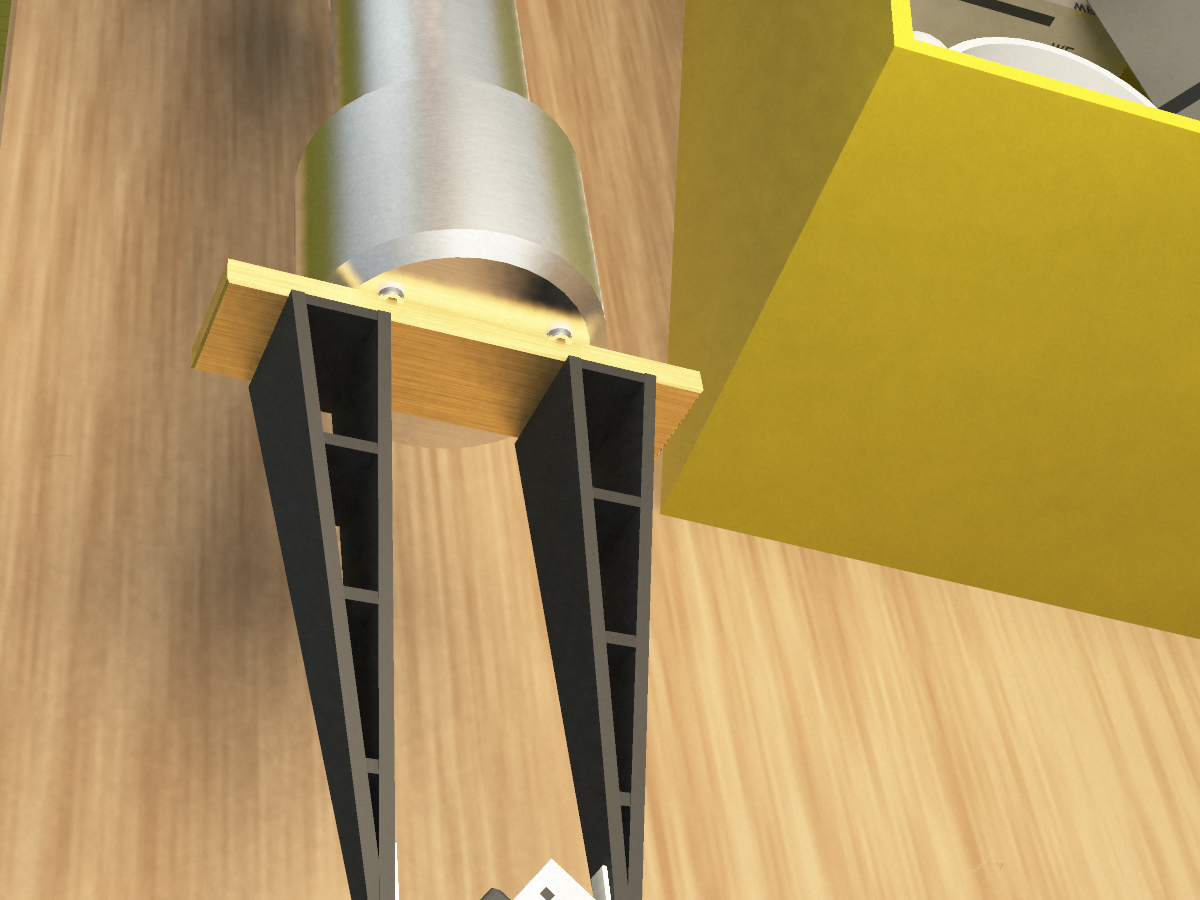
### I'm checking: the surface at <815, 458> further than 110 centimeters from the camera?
No.

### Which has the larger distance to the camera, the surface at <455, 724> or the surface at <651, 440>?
The surface at <455, 724>, I'd say.

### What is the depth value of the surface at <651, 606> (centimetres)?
Roughly 48.5 centimeters from the viewpoint.

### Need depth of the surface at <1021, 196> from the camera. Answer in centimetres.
Depth: 41.2 centimeters.

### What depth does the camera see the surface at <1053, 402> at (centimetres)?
Depth: 46.3 centimeters.

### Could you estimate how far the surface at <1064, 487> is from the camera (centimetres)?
The camera is 48.8 centimeters from the surface at <1064, 487>.

